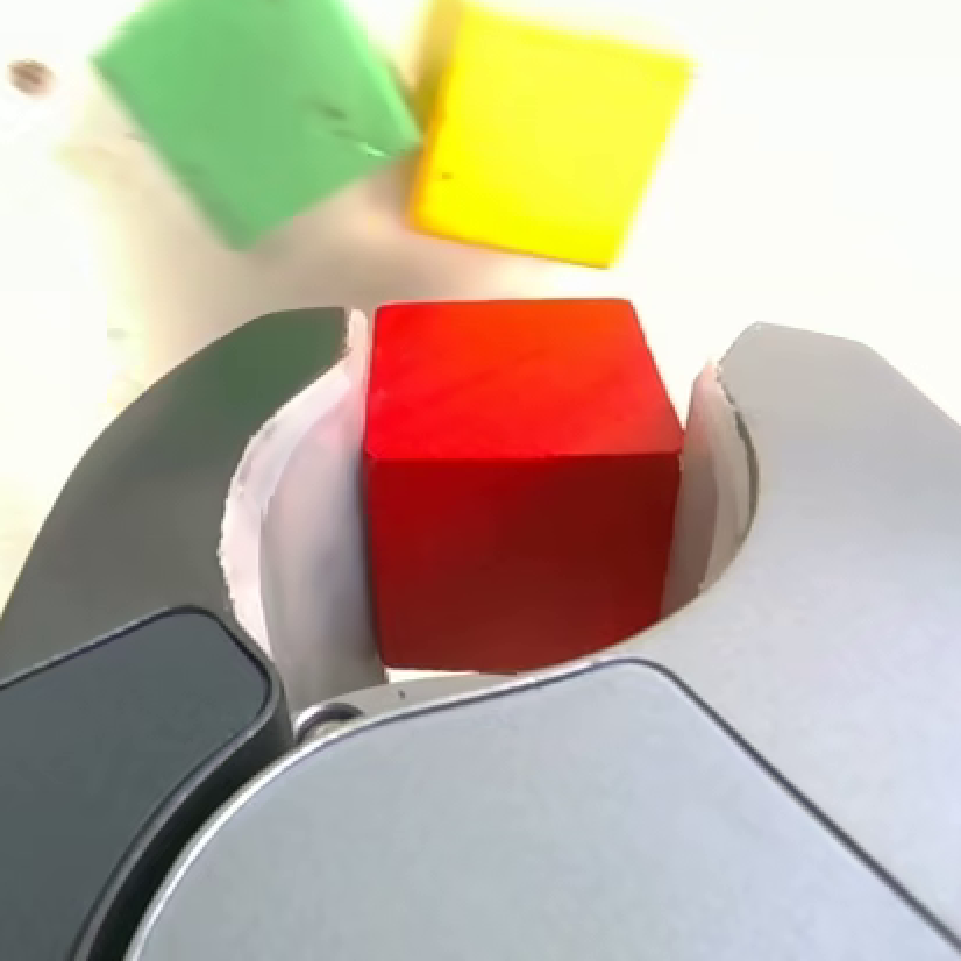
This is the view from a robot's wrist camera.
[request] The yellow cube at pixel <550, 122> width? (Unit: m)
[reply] 0.041 m
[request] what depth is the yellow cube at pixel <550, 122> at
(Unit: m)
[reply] 0.155 m
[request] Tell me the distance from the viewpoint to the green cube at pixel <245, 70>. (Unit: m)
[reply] 0.148 m
